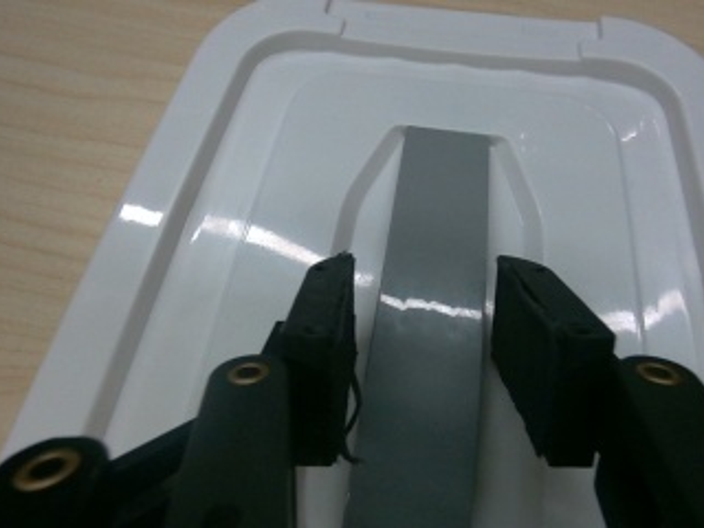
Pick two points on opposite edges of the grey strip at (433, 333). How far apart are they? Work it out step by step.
True size ≈ 2.1 cm
Endpoints: (375, 326), (482, 339)
Size in the image = √((482 - 375)² + (339 - 326)²) = 108 px
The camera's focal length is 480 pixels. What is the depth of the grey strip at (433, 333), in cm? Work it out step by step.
Distance from the camera = focal length × true size / size in the image = 480 × 2.1 / 108 = 9.3 cm
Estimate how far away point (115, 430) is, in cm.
10.6
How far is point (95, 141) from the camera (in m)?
0.15
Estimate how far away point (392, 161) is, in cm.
13.7
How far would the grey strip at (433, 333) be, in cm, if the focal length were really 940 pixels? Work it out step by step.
Distance from the camera = focal length × true size / size in the image = 940 × 2.1 / 108 = 18.3 cm
